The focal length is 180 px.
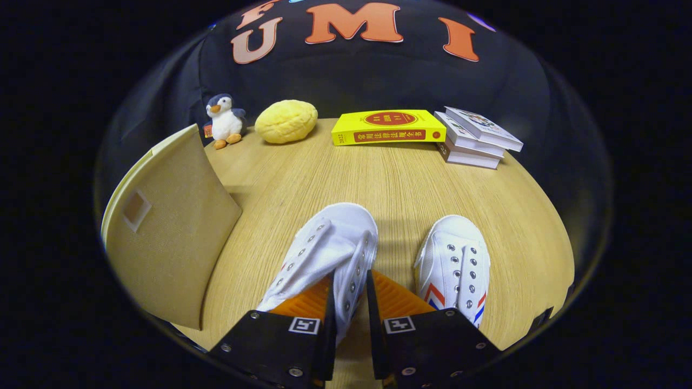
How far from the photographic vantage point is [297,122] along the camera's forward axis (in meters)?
0.38

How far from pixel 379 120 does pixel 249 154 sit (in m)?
0.36

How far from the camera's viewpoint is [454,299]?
0.355 ft

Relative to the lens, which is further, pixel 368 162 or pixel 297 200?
pixel 368 162

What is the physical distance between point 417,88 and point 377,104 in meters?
0.17

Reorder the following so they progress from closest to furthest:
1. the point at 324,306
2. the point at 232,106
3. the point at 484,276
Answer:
the point at 324,306, the point at 484,276, the point at 232,106

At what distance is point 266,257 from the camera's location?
205 mm

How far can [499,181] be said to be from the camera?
1.005 ft

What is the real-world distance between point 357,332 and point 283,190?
273mm

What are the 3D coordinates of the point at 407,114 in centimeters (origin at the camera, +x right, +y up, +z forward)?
(15.5, 27.7, 42.2)

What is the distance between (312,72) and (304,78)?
4.3 cm

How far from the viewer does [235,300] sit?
0.15 meters

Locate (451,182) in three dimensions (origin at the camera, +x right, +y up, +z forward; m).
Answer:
(0.189, 0.042, 0.301)

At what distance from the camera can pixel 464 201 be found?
0.871 ft

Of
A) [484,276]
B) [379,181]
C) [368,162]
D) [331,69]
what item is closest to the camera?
[484,276]

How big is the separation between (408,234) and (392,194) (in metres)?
0.08

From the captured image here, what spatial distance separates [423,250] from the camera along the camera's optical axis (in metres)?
0.17

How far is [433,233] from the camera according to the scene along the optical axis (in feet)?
0.56

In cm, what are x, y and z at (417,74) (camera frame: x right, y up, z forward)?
(23.3, 52.0, 44.4)

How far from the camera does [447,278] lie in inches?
4.87

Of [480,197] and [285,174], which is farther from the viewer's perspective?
[285,174]

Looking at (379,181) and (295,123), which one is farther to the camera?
(295,123)

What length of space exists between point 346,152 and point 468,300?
0.38 meters
